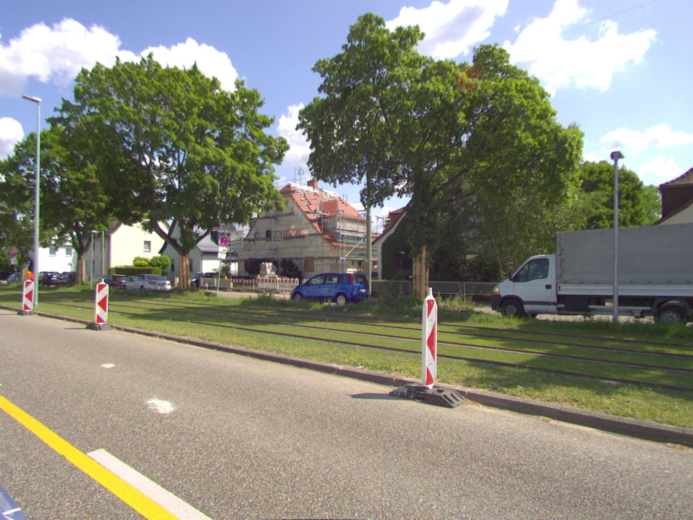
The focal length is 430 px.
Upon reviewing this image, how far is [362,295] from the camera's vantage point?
19002mm

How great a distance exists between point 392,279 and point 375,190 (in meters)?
11.7

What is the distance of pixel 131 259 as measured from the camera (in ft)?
199

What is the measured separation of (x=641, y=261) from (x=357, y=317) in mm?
8298

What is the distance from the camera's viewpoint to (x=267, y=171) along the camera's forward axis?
2839 cm

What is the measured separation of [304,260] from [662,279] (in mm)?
28318

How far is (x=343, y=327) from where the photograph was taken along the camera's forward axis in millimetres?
12224

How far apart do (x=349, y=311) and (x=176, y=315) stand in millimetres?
6395

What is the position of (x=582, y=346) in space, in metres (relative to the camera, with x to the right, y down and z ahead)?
(4.84, 1.74, 9.25)

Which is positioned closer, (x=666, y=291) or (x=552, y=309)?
(x=666, y=291)

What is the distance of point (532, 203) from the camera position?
2451 cm

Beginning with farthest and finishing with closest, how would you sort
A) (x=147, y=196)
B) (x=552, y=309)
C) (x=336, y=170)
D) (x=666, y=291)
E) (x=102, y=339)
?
(x=147, y=196), (x=336, y=170), (x=552, y=309), (x=666, y=291), (x=102, y=339)

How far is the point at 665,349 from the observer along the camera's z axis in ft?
29.6

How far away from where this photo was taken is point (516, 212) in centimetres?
2077

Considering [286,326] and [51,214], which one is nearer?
[286,326]

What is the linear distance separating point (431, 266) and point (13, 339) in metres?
13.0

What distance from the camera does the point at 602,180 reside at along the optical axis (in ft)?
129

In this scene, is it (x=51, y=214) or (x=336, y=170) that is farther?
(x=51, y=214)

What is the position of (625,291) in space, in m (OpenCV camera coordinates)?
(7.78, 0.86, 12.64)

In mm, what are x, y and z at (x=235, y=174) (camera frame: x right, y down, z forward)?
(-6138, -4600, 23578)

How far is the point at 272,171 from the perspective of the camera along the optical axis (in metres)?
28.2

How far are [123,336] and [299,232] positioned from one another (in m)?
27.8

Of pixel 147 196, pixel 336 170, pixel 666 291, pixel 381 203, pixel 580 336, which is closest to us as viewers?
pixel 580 336
